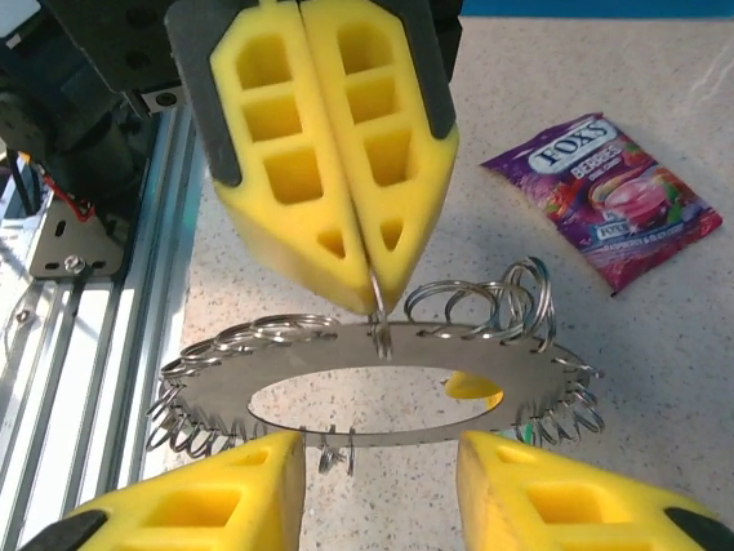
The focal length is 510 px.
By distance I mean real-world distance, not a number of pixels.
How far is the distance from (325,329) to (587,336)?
0.33m

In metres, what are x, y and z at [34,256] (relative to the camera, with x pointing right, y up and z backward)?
(-0.260, 0.015, -0.393)

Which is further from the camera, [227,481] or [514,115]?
[514,115]

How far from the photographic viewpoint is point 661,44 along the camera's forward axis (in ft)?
1.88

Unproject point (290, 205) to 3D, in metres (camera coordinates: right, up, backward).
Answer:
(-0.015, 0.014, -0.100)

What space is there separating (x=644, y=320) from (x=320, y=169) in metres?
0.38

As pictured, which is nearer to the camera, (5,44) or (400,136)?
(400,136)

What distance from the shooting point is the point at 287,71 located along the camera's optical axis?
102 mm

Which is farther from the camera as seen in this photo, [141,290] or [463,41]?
[463,41]

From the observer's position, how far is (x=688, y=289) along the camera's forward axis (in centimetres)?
40.9

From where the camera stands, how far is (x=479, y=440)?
8.4 centimetres

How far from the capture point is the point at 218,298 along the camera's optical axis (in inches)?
15.30

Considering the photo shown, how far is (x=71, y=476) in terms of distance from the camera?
0.32 metres

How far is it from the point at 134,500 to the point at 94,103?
340 mm

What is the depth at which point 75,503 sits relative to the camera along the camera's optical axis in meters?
0.32

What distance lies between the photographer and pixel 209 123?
9.9 centimetres
